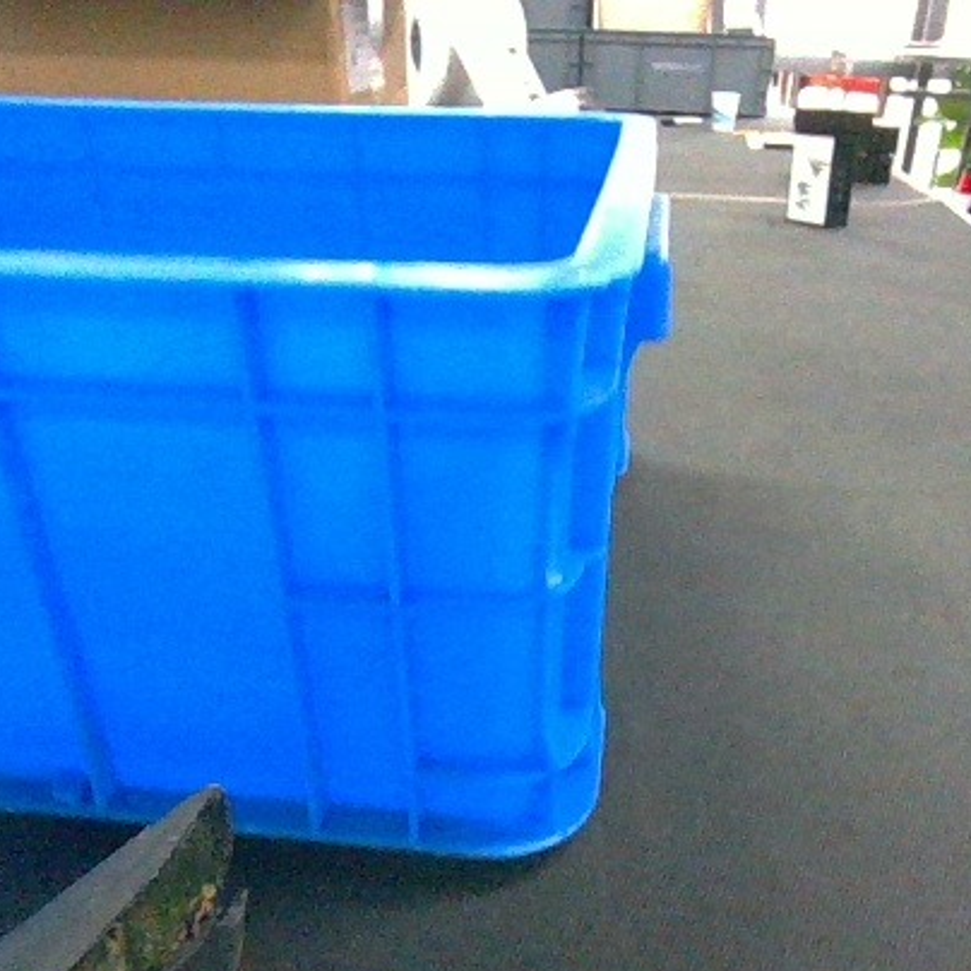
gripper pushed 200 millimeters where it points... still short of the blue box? no
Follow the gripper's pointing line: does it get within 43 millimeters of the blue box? no
